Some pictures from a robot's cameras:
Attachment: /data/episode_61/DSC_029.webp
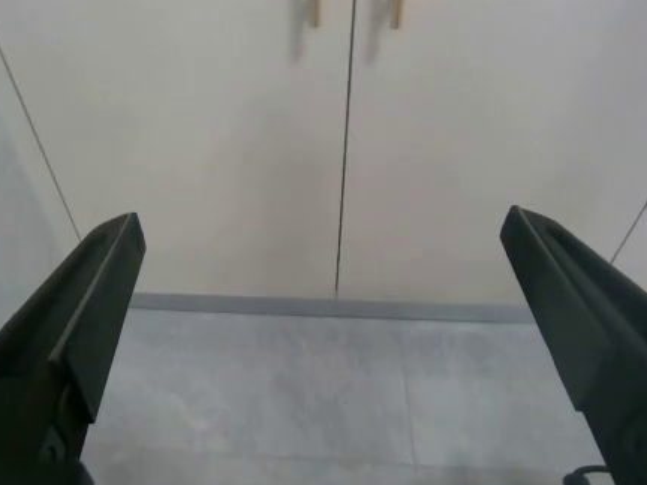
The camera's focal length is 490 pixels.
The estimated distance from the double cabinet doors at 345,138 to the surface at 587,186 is 32.0 cm.
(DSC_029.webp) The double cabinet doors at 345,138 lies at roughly 58.8 cm from the camera.
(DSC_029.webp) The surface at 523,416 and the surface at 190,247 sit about 57.9 cm from each other.
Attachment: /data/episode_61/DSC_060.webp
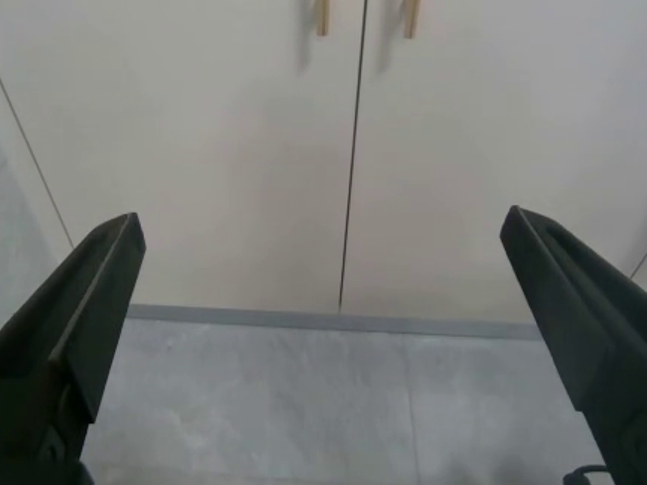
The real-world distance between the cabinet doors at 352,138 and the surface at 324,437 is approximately 45.2 cm.
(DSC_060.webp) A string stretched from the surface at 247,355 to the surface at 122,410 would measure 21.4 cm.
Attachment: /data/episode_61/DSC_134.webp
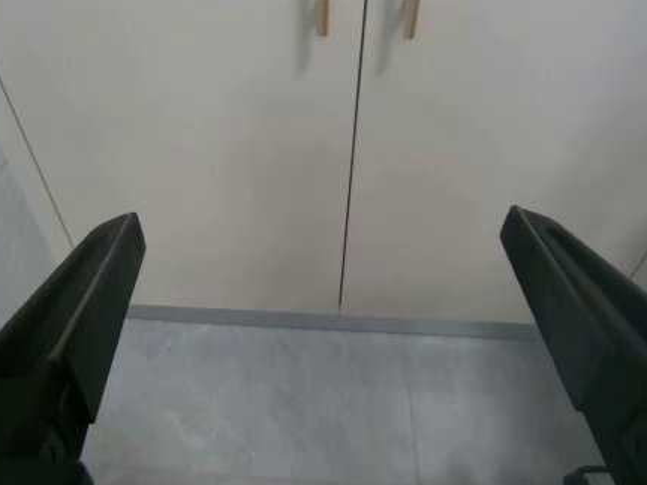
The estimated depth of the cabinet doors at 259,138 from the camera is 54.0 cm.
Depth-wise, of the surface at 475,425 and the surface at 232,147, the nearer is the surface at 232,147.
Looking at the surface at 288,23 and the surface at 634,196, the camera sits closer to the surface at 288,23.
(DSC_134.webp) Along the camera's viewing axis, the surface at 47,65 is 47.6 cm out.
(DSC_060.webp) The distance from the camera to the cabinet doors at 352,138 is 54.5 cm.
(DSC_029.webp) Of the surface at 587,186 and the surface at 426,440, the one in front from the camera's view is the surface at 587,186.
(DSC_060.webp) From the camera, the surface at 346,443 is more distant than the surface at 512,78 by 23.4 cm.
